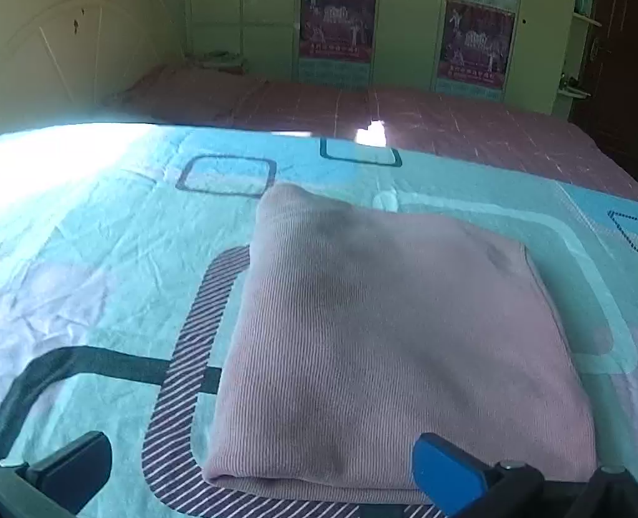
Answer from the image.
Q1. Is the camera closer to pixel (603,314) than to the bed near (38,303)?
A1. No.

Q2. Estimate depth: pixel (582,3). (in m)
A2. Depth: 2.280 meters.

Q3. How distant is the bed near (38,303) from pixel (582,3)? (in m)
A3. Looks like 3.232 meters.

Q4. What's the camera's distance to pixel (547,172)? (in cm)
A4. 130.0 centimeters or so.

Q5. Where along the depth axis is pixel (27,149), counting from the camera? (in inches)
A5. 22.8 inches or so.

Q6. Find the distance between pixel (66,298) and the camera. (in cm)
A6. Roughly 34.2 centimeters.

